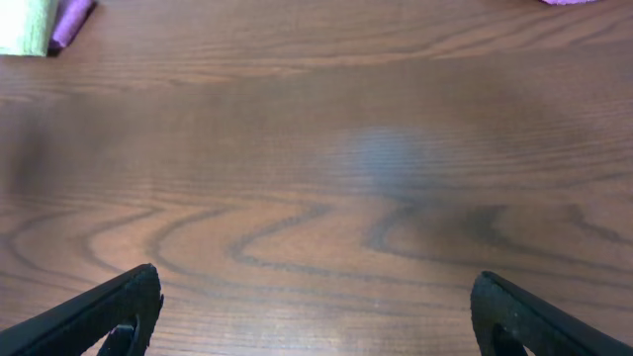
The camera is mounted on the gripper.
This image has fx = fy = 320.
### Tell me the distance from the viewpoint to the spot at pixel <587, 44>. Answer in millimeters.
It's 336mm away.

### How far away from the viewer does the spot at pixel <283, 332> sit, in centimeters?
28.2cm, roughly.

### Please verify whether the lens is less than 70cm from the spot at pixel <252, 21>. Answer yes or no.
yes

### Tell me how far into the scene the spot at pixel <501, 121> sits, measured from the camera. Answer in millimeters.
The camera is 320mm from the spot at pixel <501, 121>.

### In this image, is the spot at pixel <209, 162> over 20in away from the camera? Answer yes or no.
no

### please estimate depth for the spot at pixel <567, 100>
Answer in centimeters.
Estimated at 31.5cm.

